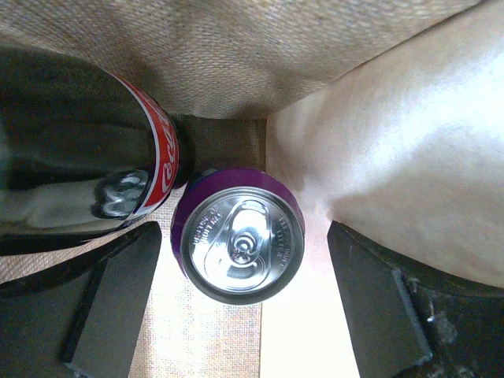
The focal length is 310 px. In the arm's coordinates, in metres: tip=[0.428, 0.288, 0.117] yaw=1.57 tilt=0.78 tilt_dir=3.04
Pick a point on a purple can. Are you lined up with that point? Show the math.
Purple can: pixel (239, 224)
Spot straight below the gripper: (243, 229)
Gap right in the picture ≈ -0.003 m
Gap up in the picture ≈ 0.007 m
Picture right, in the arm's axes = (cos(yaw), sin(yaw)) = (cos(1.57), sin(1.57)) = (0.001, 1.000)
Picture up, in the arm's axes = (-sin(yaw), cos(yaw)) = (-1.000, 0.001)
Move = gap right · picture right + gap up · picture up = -0.003 · (0.001, 1.000) + 0.007 · (-1.000, 0.001) = (-0.007, -0.003) m
New position = tip + move = (0.428, 0.288) + (-0.007, -0.003) = (0.421, 0.285) m
Length of the move = √((-0.007)² + (-0.003)²) = 0.008 m
Lined up (within 0.02 m)? 0.008 < 0.02, so yes
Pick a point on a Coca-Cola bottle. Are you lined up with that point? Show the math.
Coca-Cola bottle: pixel (93, 155)
Spot straight below the gripper: (243, 229)
Gap right in the picture ≈ -0.043 m
Gap up in the picture ≈ 0.034 m
Picture right, in the arm's axes = (cos(yaw), sin(yaw)) = (cos(1.57), sin(1.57)) = (0.001, 1.000)
Picture up, in the arm's axes = (-sin(yaw), cos(yaw)) = (-1.000, 0.001)
Move = gap right · picture right + gap up · picture up = -0.043 · (0.001, 1.000) + 0.034 · (-1.000, 0.001) = (-0.034, -0.043) m
New position = tip + move = (0.428, 0.288) + (-0.034, -0.043) = (0.394, 0.245) m
Length of the move = √((-0.034)² + (-0.043)²) = 0.055 m
Lined up (within 0.02 m)? 0.055 ≥ 0.02, so no
